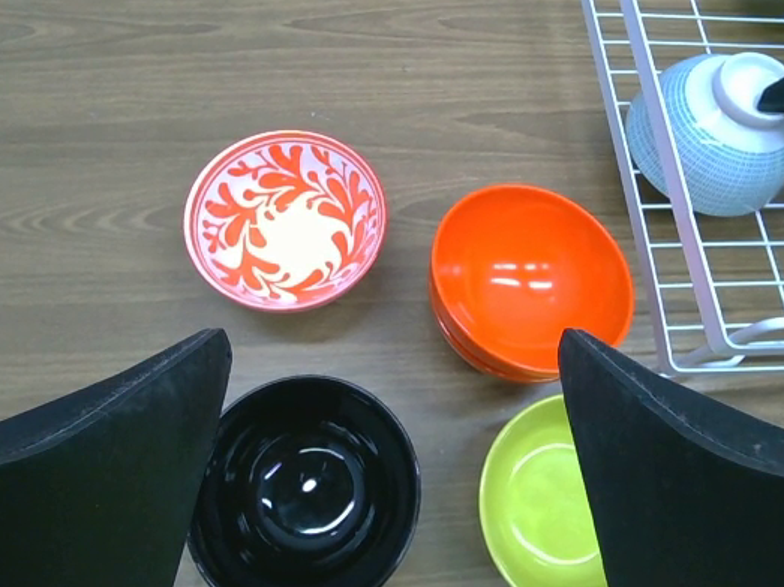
Seen from the camera, the black bowl at <309, 502> lies at a depth of 32 centimeters.
The forward offset of the orange bowl at <525, 267> from the gripper's fingertips along the approach axis is 14 centimeters.
Right now, the patterned bowl at <285, 211> is 25 centimeters from the gripper tips.
Measured along the approach axis, the fingertips are short of the lime-green bowl at <535, 511> by 3 centimeters.
The lateral move that lines the hand up with the orange bowl at <525, 267> is 7 centimeters to the right.
